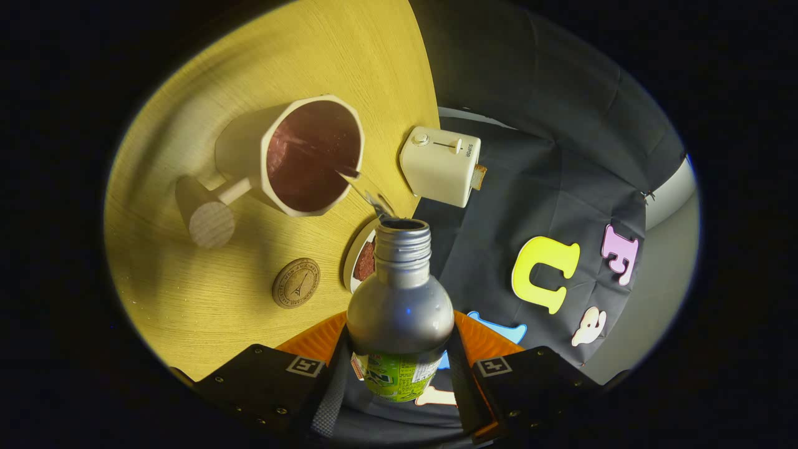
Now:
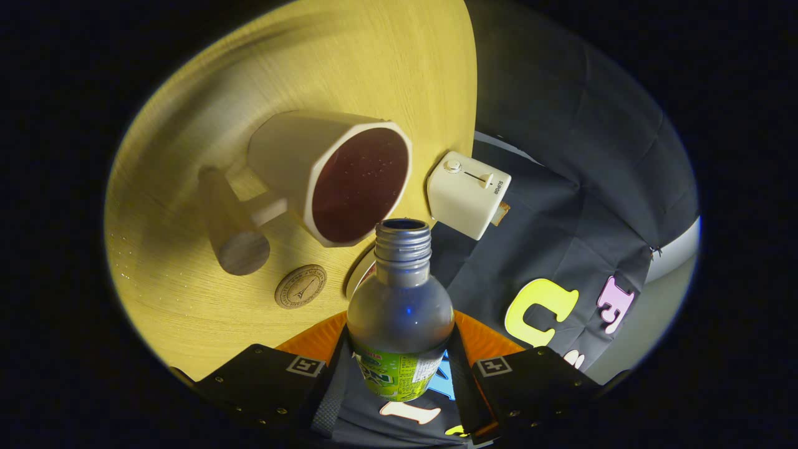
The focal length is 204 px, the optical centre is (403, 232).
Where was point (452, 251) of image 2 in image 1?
[443, 226]
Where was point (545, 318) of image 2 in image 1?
[553, 277]
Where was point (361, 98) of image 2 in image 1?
[310, 89]
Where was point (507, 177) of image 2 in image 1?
[476, 140]
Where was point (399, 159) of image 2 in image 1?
[350, 129]
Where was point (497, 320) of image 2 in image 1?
[504, 286]
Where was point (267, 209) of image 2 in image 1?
[231, 189]
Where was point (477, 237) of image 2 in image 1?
[462, 204]
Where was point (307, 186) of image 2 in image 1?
[260, 159]
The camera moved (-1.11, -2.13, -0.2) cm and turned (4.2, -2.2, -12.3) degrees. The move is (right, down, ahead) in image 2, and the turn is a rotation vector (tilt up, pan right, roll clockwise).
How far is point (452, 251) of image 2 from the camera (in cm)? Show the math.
In image 1: (443, 226)
Lens distortion: small
With the camera's turn undone = (443, 226) rotated by (-4.2, 2.2, 12.3) degrees = (450, 250)
Shift in x = 450 − 452 = -2 px, too small to triangulate
Depth by eye ≈ 71.4 cm
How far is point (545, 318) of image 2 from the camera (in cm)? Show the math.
In image 1: (553, 277)
Lens distortion: too large to triangulate
Depth by eye ≈ 57.8 cm
